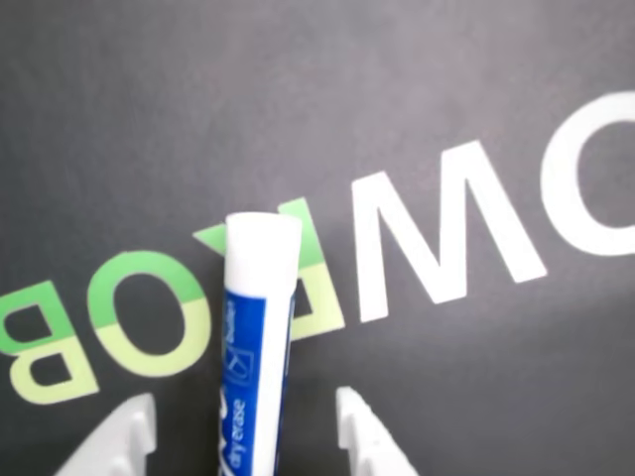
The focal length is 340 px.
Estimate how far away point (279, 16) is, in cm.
8.5
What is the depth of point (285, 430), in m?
0.110
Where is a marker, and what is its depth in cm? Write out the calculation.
Position in the image: (263, 240)
Edge pixels: (223, 343), (288, 346)
Size in the image = √((288 − 223)² + (346 − 343)²) = 65 px
Actual size ≈ 1.6 cm
Distance = focal length × actual size ÷ size in the image = 340 × 1.6 ÷ 65 = 8.4 cm
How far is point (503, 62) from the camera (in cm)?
8.3
